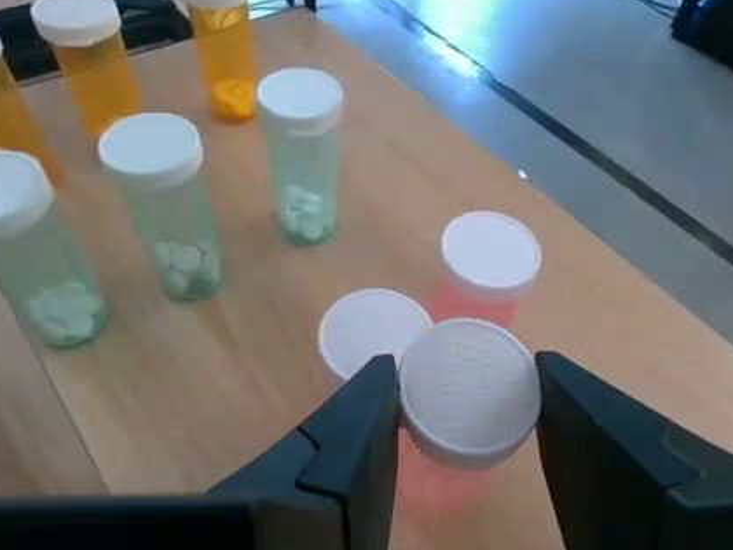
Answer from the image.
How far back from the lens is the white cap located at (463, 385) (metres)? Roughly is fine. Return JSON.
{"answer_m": 0.10}
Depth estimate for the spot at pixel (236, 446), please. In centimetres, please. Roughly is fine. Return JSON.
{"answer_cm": 17}
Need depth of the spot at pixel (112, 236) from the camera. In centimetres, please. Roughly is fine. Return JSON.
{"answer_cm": 22}
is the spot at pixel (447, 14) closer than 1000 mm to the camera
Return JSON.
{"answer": false}
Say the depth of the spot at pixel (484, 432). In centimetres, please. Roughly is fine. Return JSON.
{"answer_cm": 10}
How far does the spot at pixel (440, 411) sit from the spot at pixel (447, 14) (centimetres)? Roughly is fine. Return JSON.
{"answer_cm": 260}
